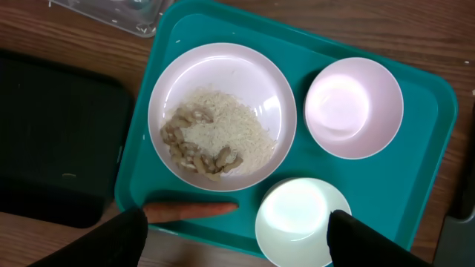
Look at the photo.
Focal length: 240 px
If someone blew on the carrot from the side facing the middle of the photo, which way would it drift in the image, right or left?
Left
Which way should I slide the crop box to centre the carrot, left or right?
Left
